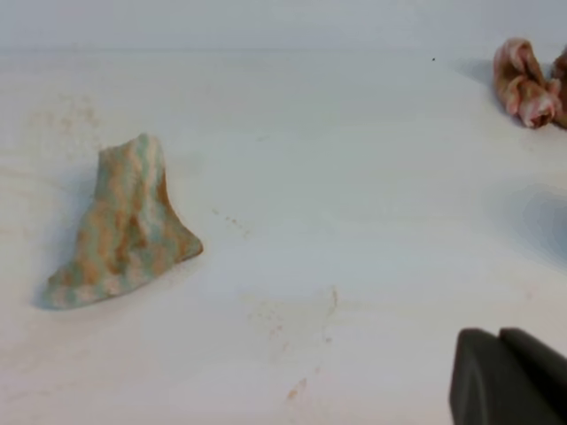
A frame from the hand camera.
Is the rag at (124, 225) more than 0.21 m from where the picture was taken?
yes
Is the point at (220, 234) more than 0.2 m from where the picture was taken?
yes
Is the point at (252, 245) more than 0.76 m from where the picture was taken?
no
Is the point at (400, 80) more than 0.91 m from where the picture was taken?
no
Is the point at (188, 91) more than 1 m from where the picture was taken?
no
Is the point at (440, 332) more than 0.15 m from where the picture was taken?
yes
